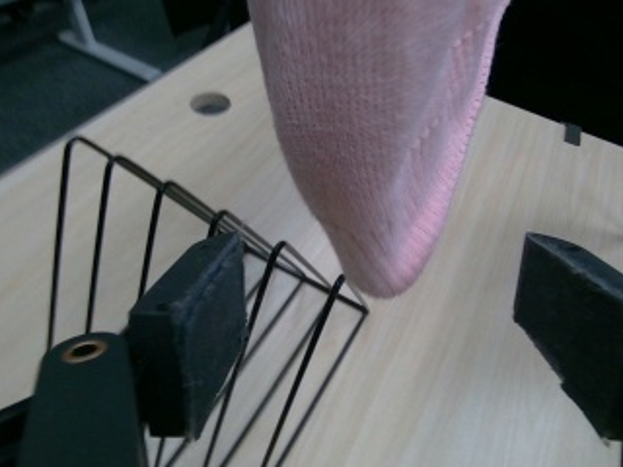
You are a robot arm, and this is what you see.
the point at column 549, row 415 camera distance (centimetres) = 32
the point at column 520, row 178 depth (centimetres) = 50
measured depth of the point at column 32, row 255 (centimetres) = 39
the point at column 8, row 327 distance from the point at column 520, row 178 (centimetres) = 53
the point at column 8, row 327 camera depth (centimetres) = 35
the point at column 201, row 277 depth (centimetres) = 8
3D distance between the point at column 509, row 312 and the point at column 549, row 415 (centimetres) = 9
